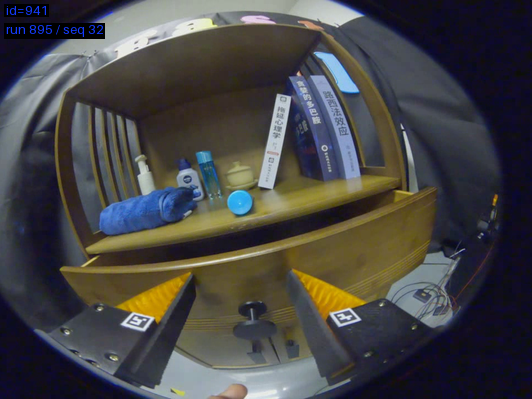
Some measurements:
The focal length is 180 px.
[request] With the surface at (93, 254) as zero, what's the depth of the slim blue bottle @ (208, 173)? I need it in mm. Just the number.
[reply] 270
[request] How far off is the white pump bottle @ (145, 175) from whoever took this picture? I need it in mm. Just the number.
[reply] 408
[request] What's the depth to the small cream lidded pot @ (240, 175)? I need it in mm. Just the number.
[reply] 444
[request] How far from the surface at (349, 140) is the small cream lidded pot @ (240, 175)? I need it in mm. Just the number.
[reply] 272
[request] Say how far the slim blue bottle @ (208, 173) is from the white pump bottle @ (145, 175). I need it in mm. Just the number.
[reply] 180
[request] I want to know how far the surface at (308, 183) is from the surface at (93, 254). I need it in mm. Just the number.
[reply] 436
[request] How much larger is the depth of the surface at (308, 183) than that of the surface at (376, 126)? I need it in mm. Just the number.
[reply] 124
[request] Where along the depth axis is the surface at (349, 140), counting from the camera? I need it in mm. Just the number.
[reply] 304
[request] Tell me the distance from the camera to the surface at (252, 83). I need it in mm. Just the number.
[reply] 459
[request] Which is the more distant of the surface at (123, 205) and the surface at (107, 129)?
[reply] surface at (107, 129)
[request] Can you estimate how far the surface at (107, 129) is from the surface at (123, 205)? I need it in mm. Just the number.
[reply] 256
